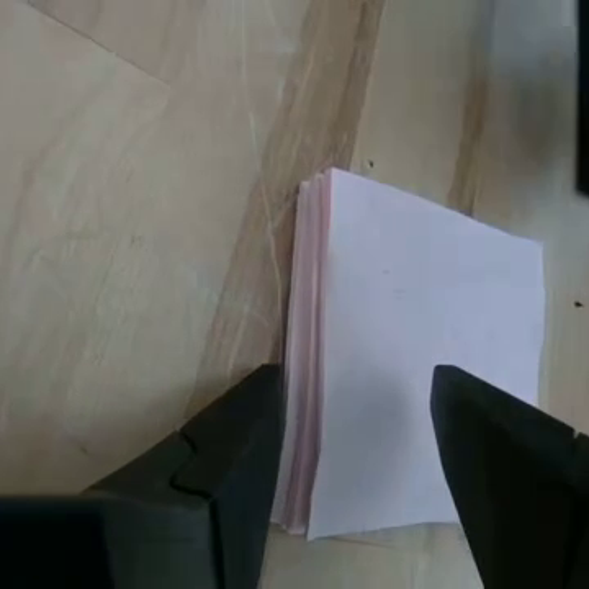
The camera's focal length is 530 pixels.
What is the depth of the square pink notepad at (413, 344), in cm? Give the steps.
Real size ~ 7.7 cm
Edge pixels: (399, 525), (426, 200)
Size in the image = sqrt((426 - 399)**2 + (525 - 200)**2) = 326 px
Depth = focal length * real size / size in the image = 530 * 7.7 / 326 = 12.5 cm
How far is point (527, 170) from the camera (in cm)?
18.0
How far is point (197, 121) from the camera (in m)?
0.106
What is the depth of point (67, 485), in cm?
8.6
